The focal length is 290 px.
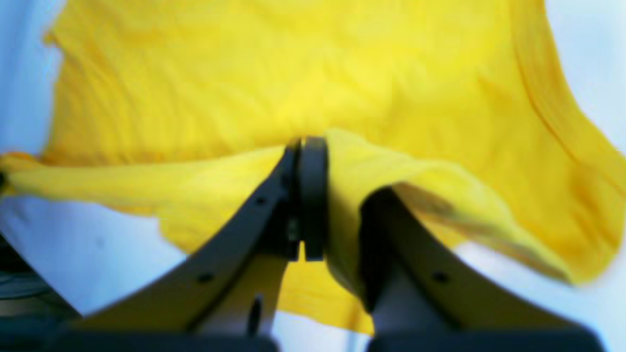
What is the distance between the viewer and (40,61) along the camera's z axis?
1.704 ft

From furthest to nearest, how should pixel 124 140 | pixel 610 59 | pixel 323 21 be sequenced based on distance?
pixel 124 140, pixel 323 21, pixel 610 59

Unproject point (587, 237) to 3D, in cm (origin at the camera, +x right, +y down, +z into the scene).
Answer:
(14.5, 3.2, 14.9)

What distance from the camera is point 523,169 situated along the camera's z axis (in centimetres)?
16.6

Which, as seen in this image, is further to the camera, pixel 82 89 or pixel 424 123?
pixel 82 89

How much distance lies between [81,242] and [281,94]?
355 millimetres

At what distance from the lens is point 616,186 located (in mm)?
145

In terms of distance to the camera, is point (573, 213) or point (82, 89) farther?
point (82, 89)

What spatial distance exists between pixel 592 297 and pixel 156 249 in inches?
14.53

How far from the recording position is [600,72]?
153 mm

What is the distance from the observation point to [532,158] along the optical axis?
0.543ft

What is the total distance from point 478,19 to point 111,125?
0.413m

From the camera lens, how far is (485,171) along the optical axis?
0.572 ft

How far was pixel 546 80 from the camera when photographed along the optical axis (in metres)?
0.165

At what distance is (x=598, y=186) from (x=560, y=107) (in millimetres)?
47

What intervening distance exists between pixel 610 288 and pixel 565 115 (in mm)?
94

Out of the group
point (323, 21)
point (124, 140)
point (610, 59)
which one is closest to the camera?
point (610, 59)

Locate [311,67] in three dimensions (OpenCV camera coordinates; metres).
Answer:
(-0.001, -0.087, 0.236)

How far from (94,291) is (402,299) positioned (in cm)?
43.7

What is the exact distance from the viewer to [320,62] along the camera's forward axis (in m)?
0.232

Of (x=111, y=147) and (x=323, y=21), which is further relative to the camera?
(x=111, y=147)

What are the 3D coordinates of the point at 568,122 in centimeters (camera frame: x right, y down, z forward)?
(14.4, -3.0, 15.8)

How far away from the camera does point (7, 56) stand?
63.0 centimetres
